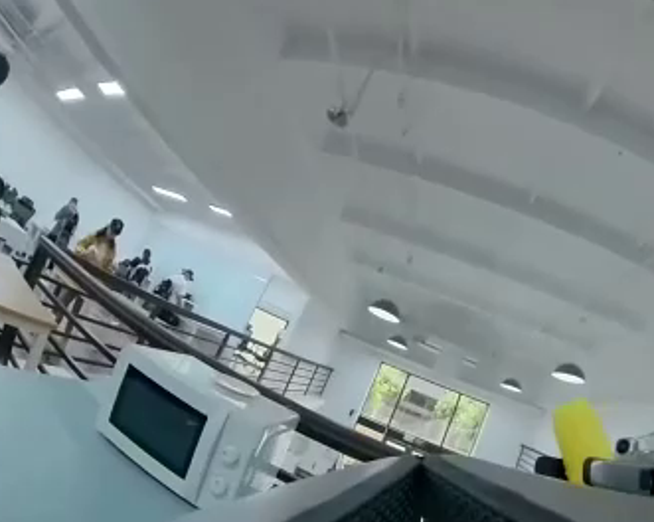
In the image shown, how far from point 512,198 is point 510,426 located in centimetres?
590.2

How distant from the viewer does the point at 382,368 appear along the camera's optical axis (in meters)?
7.06

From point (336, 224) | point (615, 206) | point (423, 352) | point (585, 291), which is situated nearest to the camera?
point (615, 206)

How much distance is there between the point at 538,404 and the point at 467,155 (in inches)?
257.10

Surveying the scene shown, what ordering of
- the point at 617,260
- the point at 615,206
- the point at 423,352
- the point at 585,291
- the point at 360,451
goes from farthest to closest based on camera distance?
the point at 423,352
the point at 585,291
the point at 617,260
the point at 615,206
the point at 360,451

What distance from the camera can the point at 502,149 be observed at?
2.68 meters

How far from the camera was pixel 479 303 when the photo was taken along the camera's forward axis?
17.338ft

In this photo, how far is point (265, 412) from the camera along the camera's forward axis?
71.1cm

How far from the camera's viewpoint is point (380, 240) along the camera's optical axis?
17.669 ft

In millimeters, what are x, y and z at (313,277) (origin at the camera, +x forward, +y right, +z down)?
(5633, -261, 306)

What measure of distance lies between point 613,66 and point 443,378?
682.8cm

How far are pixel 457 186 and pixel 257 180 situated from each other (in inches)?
91.62

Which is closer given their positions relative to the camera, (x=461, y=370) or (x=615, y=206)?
(x=615, y=206)

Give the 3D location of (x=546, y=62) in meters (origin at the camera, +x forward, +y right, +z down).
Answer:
(1.673, 1.489, -1.586)

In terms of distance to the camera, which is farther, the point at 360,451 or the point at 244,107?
the point at 244,107

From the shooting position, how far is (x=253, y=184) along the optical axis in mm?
3514

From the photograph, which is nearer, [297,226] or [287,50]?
[287,50]

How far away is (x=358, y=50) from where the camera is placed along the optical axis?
2511 millimetres

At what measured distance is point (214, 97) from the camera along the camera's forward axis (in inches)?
102.49

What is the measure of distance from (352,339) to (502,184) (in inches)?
217.80

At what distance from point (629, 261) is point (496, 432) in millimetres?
5354

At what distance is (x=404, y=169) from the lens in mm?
3651

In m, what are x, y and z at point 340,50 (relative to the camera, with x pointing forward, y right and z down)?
(2.582, 0.029, -1.944)
